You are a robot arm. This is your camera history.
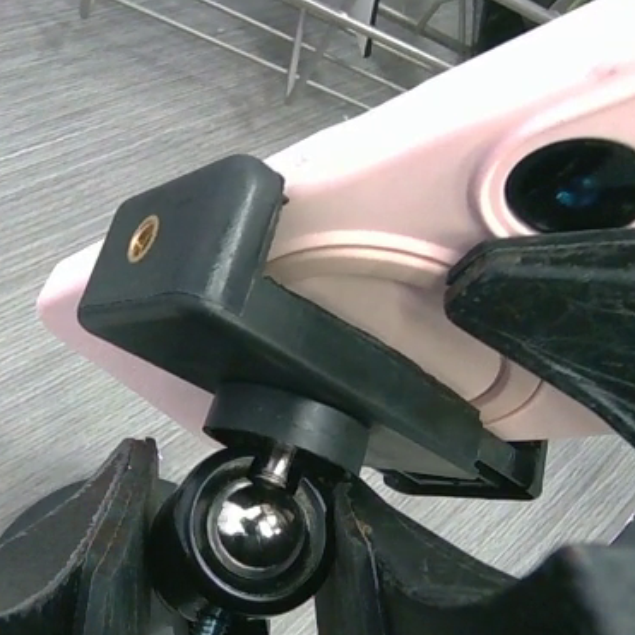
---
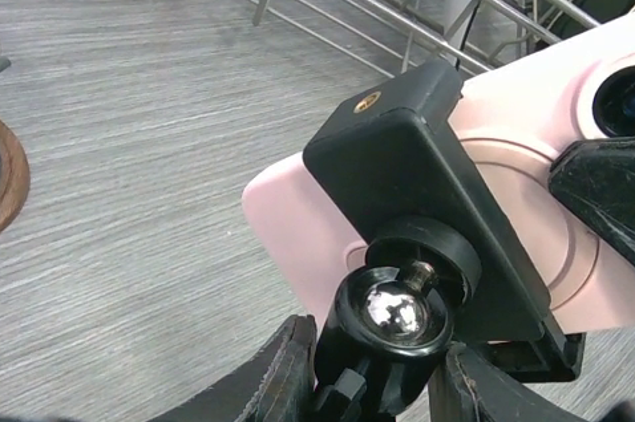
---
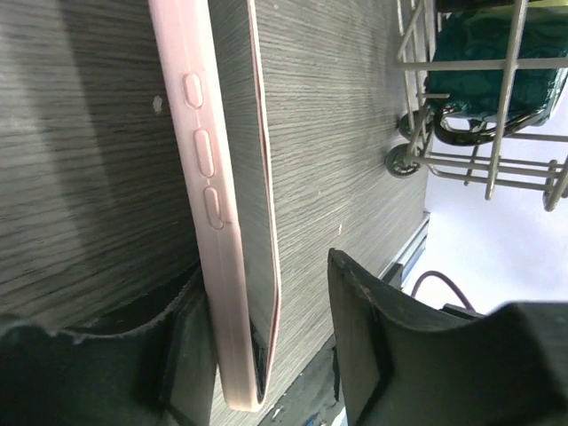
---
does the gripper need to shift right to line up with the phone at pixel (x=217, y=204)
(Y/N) N
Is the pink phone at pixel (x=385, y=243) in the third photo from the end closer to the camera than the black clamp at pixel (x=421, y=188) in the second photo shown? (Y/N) Y
